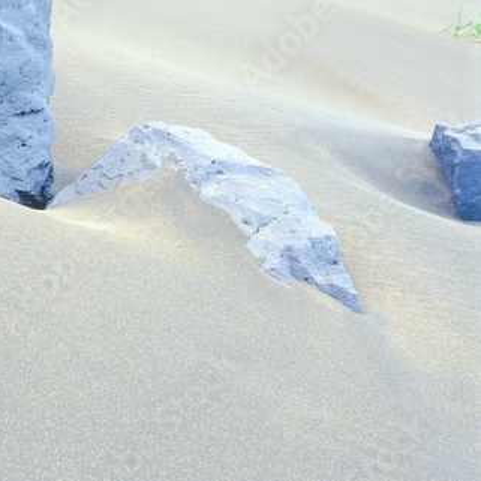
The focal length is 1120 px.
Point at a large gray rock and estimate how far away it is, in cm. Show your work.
Location: (236, 195)
Edge pixels: (119, 141), (358, 300)
Apparent span = √((358 - 119)² + (300 - 141)²) = 287 px
Physical span ≈ 85.0 cm
Depth = focal length · physical span / apparent span = 1120 · 85.0 / 287 = 331.7 cm
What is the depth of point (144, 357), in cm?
277.6
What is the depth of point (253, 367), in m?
2.83
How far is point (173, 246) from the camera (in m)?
3.11
